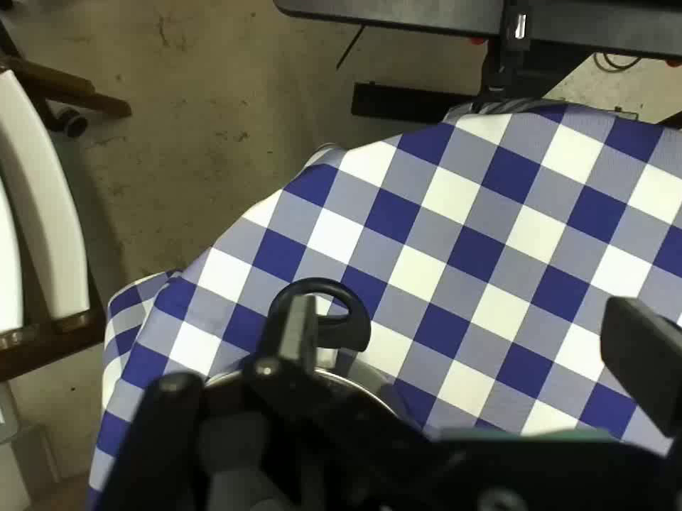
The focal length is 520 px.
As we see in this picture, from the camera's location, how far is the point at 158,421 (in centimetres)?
9.8

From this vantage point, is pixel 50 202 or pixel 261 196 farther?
pixel 261 196

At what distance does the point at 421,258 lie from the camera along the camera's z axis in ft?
1.642

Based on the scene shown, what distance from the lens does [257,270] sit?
0.520 meters

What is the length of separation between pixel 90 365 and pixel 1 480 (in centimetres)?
30.0

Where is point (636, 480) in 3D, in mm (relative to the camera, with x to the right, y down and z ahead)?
(49, 37, 84)

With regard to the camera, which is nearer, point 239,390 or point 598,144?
point 239,390

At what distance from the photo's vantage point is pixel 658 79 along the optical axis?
111.3 cm

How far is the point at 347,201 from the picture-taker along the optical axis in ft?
1.659

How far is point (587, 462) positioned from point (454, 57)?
1219 millimetres

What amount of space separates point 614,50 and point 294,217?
314 millimetres

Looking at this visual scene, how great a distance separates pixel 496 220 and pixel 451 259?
56 millimetres

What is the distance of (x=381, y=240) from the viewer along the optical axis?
1.653 ft

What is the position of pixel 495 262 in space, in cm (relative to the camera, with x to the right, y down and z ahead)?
(14.7, 0.6, 49.3)

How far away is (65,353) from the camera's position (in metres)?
0.873

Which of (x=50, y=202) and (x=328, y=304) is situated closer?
(x=328, y=304)

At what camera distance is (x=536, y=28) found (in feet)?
1.402

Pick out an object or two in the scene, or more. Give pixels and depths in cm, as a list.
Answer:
- handle [344,334]: 40.8 cm
